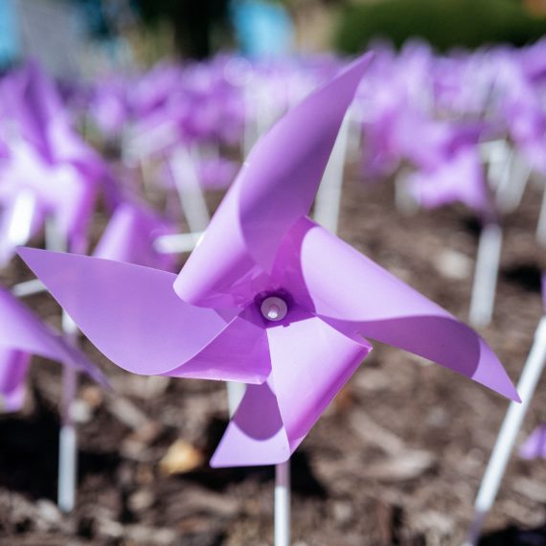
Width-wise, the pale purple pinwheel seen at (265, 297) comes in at 11 cm.
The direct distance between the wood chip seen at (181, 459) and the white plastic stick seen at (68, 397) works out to 10 cm.
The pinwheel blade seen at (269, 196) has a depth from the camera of 24 cm.
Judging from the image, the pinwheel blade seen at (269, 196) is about 8 cm long.
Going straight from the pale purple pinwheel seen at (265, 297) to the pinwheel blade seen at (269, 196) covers 4 cm.
